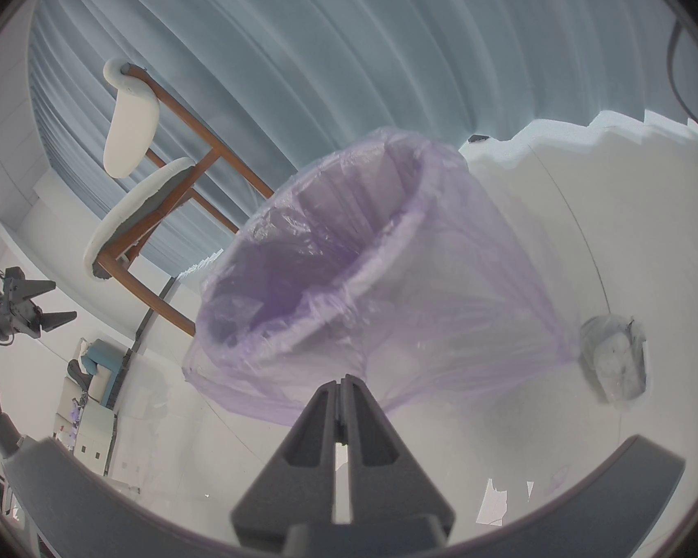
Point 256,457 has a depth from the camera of 29.8 cm.
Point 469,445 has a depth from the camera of 16.8 cm.
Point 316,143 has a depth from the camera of 57.0 cm.
